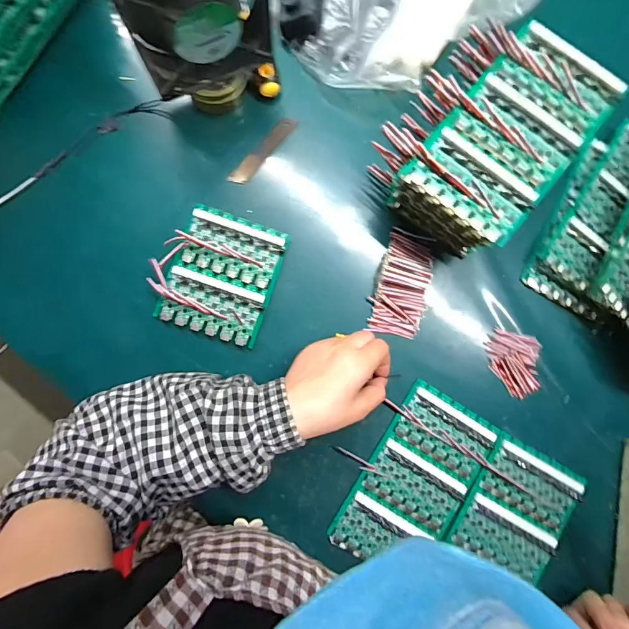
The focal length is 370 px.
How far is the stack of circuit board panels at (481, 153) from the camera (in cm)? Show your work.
Edge pixels: (564, 39), (409, 225)
True size: about 23.4 cm
Size in pixels = sqrt((564 - 409)^2 + (225 - 39)^2) = 242 px
Distance from the camera = focal length * true size / size in pixels = 370 * 23.4 / 242 = 35.8 cm
